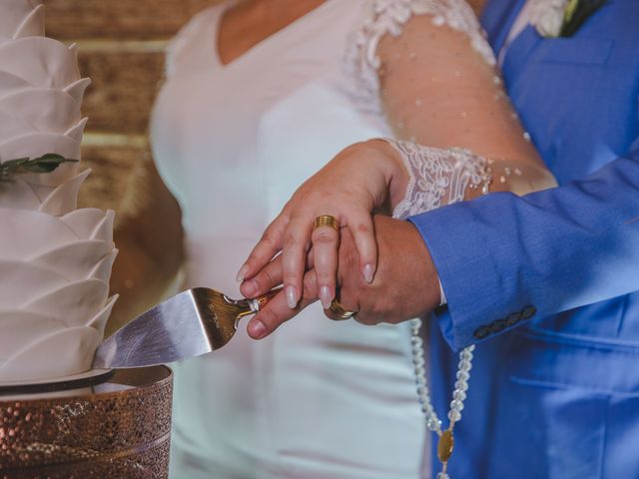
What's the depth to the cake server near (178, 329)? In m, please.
1.033
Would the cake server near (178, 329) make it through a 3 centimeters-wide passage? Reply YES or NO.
NO.
